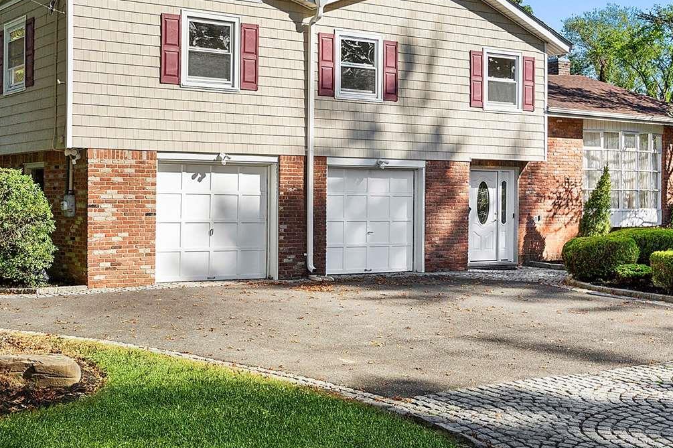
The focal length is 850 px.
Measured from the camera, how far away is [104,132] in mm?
14230

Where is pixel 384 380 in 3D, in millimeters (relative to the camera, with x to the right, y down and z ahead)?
(443, 1485, 8234)

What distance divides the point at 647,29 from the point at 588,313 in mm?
49482

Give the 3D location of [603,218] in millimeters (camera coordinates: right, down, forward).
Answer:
(6699, -159, 21943)

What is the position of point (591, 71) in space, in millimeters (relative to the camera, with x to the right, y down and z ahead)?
(19913, -12036, 67607)

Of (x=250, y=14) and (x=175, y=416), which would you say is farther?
(x=250, y=14)

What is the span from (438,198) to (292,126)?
4150 mm

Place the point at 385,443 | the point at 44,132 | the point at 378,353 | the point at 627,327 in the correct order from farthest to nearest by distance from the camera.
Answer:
the point at 44,132 → the point at 627,327 → the point at 378,353 → the point at 385,443

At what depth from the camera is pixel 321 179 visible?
56.0ft

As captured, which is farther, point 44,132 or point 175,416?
point 44,132

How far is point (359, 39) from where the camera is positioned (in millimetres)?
17548

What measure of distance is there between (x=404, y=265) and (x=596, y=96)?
905cm

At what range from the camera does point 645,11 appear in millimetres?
24212

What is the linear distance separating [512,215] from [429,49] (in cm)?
477

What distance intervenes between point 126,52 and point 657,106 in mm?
16753

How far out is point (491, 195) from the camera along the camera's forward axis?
67.3 ft

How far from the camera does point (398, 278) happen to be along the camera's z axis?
17.6 m

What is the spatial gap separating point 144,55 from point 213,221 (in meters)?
3.35

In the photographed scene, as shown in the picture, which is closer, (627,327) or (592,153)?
(627,327)

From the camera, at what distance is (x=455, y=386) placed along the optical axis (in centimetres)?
805

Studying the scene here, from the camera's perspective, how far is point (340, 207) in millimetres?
17702

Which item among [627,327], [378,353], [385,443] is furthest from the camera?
[627,327]

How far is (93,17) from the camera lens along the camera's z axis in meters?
14.1
